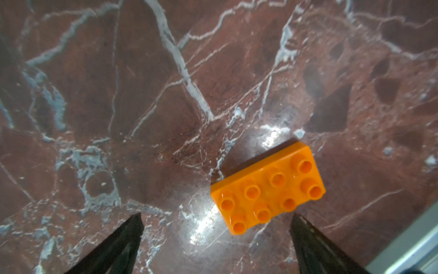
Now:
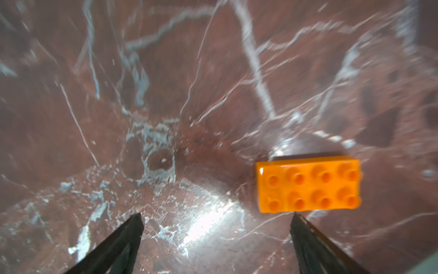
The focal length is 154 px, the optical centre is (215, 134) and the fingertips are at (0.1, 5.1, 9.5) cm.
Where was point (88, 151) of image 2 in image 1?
[18, 188]
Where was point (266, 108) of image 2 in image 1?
[203, 109]
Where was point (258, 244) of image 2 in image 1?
[223, 252]
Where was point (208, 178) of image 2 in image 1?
[156, 195]
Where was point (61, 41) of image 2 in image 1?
out of view
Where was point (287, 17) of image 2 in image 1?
[204, 0]
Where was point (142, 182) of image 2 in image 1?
[86, 210]
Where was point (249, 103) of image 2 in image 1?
[182, 106]
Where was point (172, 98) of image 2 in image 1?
[96, 115]
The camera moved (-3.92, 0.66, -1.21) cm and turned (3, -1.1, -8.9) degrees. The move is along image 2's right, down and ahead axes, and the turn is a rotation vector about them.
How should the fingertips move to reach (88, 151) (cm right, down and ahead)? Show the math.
In image 1: (18, 188)
Lens distortion: small
Without the rotation = (18, 188) rotated by (-3, 1.1, 8.9) degrees = (16, 165)
Shift in x = 16 − 88 = -72 px
Pixels from centre = 16 − 215 = -199 px
Depth = (focal length × move right − pixels from centre × move ahead) / shift = (154 × (-3.92) − (-199) × (-1.21)) / (-72) = (-603.68 − 240.79) / (-72) = -844.47 / (-72) = 11.7 cm
Right of the camera = (x − centre x) × depth / focal length = (88 − 215) × 11.7 / 154 = -9.6 cm
Down from the camera = (y − centre y) × depth / focal length = (151 − 134) × 11.7 / 154 = 1.3 cm
Offset = (right, down, depth) − fingertips = (-9.6, 1.3, 11.7) − (0.1, 5.1, 9.5) = (-9.7, -3.8, 2.2) cm
Between the fingers? no
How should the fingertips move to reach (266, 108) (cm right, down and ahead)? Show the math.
In image 1: (203, 109)
Lens distortion: small
Without the rotation = (203, 109) rotated by (-3, 1.1, 8.9) degrees = (209, 116)
Shift in x = 209 − 266 = -57 px
Pixels from centre = 209 − 215 = -6 px
Depth = (focal length × move right − pixels from centre × move ahead) / shift = (154 × (-3.92) − (-6) × (-1.21)) / (-57) = (-603.68 − 7.26) / (-57) = -610.94 / (-57) = 10.7 cm
Right of the camera = (x − centre x) × depth / focal length = (266 − 215) × 10.7 / 154 = 3.5 cm
Down from the camera = (y − centre y) × depth / focal length = (108 − 134) × 10.7 / 154 = -1.8 cm
Offset = (right, down, depth) − fingertips = (3.5, -1.8, 10.7) − (0.1, 5.1, 9.5) = (3.4, -6.9, 1.2) cm
Between the fingers? no
